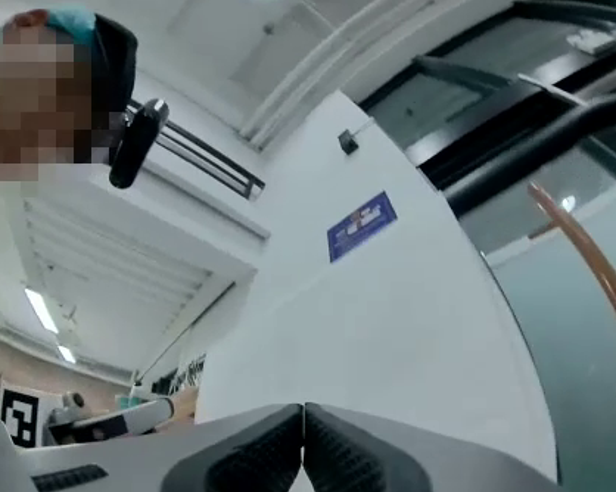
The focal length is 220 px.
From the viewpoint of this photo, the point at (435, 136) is 1.2 m away.
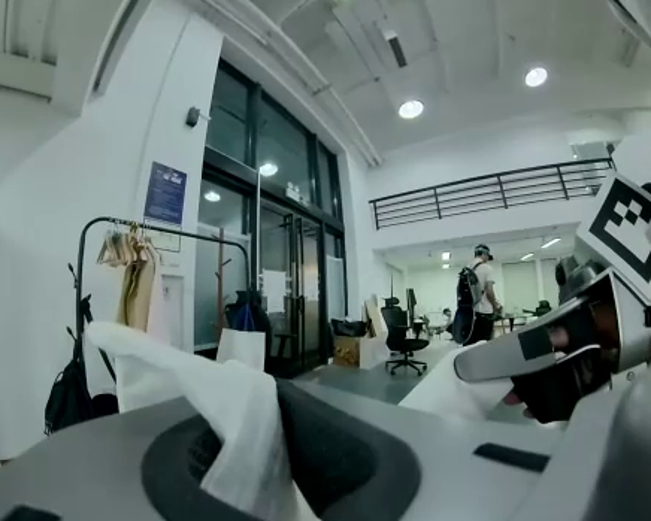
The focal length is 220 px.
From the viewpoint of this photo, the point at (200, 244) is 2.0 m away.
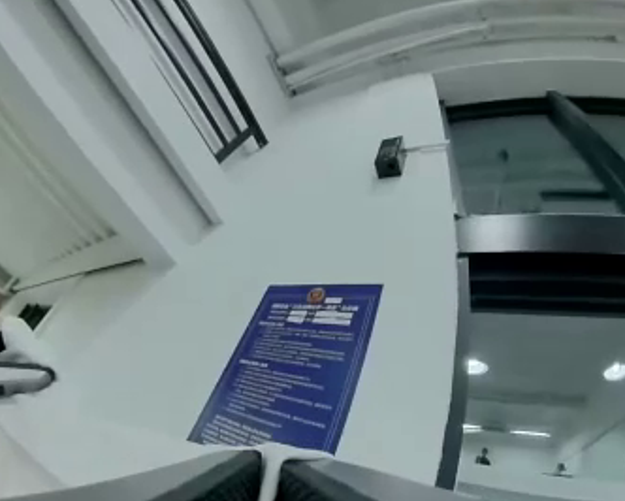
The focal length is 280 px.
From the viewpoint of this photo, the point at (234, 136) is 1.9 m away.
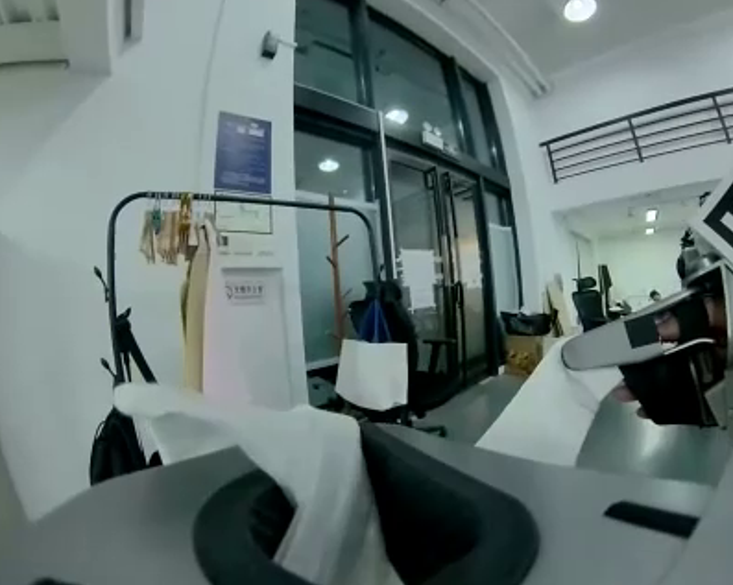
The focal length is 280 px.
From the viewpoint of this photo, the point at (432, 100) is 3.2 m away.
